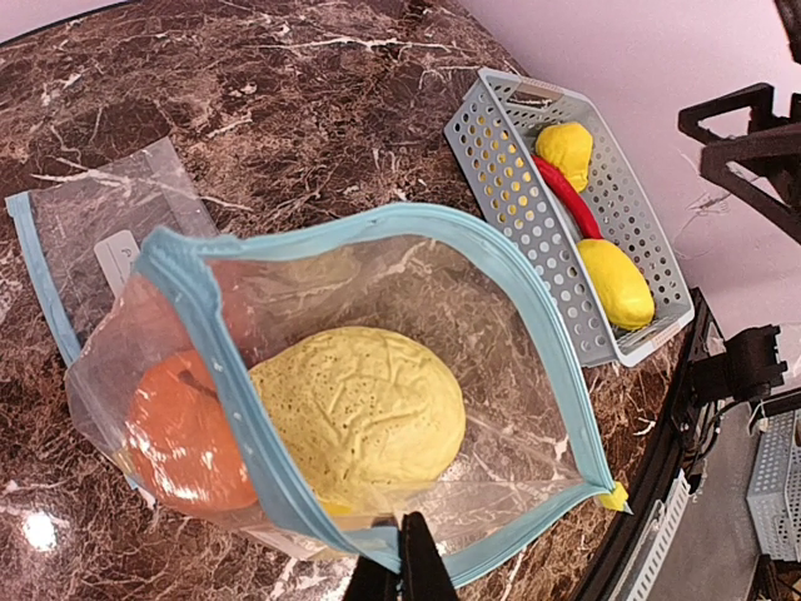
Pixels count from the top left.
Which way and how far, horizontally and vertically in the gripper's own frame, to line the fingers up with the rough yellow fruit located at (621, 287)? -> Right by 233 mm; down by 60 mm
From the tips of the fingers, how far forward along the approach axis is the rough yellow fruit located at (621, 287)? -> 308 mm
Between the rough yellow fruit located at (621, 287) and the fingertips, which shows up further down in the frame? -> The fingertips
